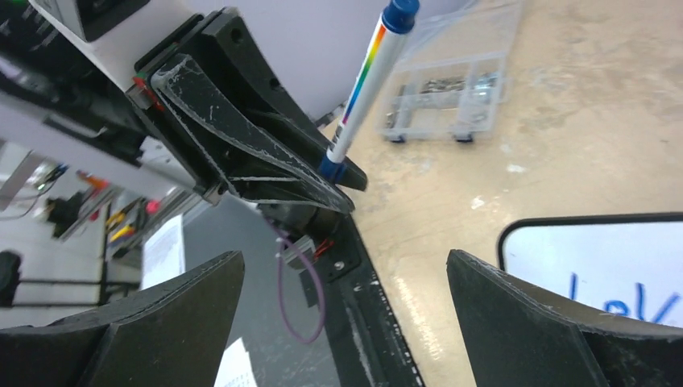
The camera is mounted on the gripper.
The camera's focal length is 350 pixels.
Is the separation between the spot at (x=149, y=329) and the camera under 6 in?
yes

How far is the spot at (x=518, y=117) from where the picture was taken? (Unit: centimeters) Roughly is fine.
about 51 cm

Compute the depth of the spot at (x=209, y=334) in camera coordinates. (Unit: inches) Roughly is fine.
about 4 in

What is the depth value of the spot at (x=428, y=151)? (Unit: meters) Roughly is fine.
about 0.57 m

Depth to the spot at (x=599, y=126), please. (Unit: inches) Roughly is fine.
about 17 in

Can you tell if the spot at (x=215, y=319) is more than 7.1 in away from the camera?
no

